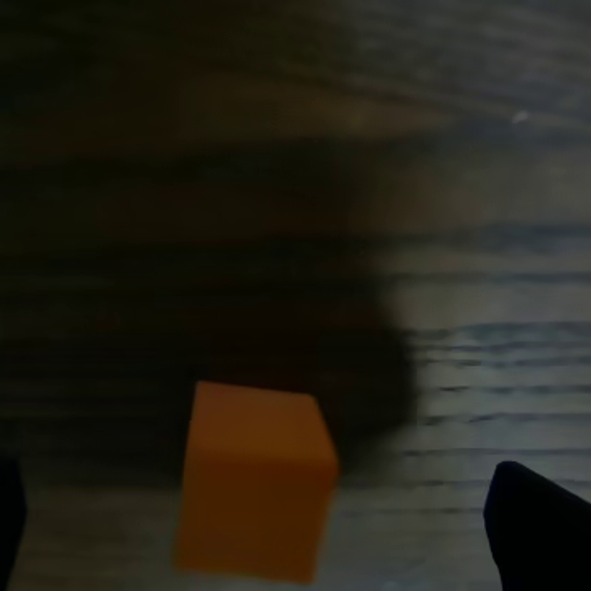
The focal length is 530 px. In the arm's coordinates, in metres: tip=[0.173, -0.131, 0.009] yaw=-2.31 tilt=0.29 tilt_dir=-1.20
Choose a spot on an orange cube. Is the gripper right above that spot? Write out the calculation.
Orange cube: pixel (258, 481)
Where the gripper would land: (249, 493)
Offset right in the image ≈ 0.001 m
Offset up in the image ≈ 0.006 m
Image right, in the arm's axes = (cos(yaw), sin(yaw)) = (cos(-2.31), sin(-2.31)) = (-0.674, -0.739)
Image up, in the arm's axes = (-sin(yaw), cos(yaw)) = (0.739, -0.674)
Move = offset right * image right + offset up * image up = 0.001 * (-0.674, -0.739) + 0.006 * (0.739, -0.674) = (0.004, -0.005) m
New position = tip + move = (0.173, -0.131) + (0.004, -0.005) = (0.177, -0.136) m
Distance to move = sqrt(0.004^2 + (-0.005)^2) = 0.006 m
Lined up (within 0.02 m)? 0.006 < 0.02, so yes
